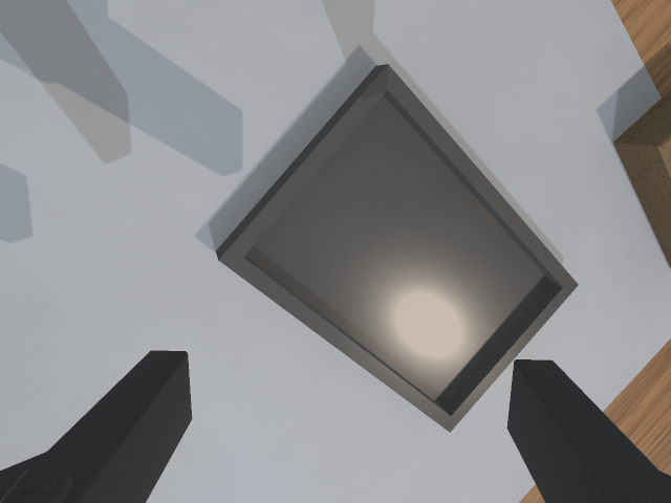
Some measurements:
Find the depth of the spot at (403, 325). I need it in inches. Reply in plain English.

8.0 inches from the camera.

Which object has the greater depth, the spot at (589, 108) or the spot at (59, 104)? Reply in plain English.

The spot at (589, 108), I'd say.

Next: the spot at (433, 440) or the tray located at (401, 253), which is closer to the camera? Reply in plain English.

That's the tray located at (401, 253).

